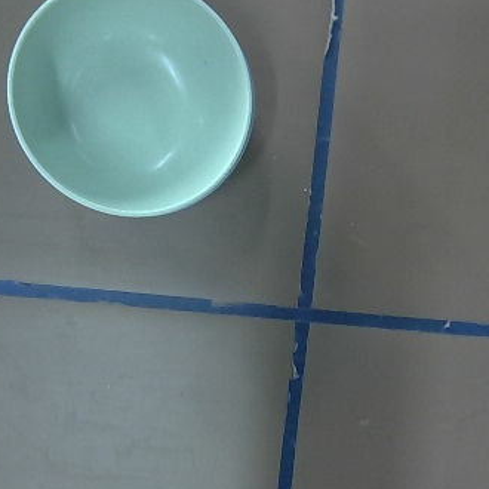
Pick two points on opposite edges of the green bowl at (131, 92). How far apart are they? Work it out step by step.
Real span ≈ 14.0 cm
Opposite edges: (8, 94), (252, 94)
Span in the image = 252 − 8 = 244 px
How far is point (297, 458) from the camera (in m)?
0.489
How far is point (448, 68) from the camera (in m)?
0.465
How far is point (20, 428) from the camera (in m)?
0.479
